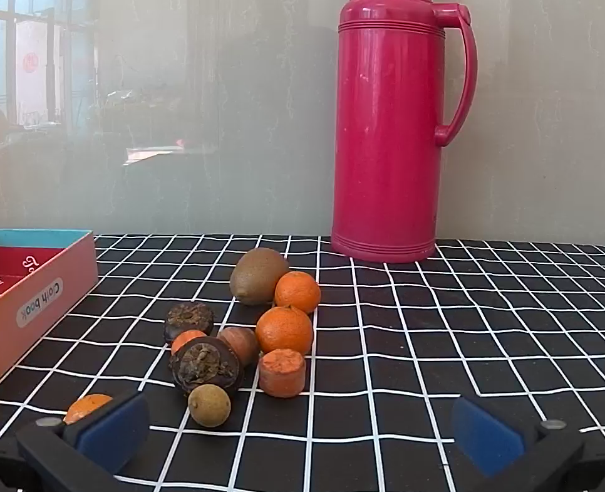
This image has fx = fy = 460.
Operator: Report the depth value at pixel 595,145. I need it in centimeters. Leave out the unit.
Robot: 60.1
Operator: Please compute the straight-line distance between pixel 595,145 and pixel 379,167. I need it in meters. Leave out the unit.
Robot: 0.374
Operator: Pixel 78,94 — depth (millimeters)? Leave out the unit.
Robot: 617
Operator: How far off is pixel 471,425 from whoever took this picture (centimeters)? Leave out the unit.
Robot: 11.0
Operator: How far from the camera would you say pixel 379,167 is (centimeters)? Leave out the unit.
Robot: 51.9
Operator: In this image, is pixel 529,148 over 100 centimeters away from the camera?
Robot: no
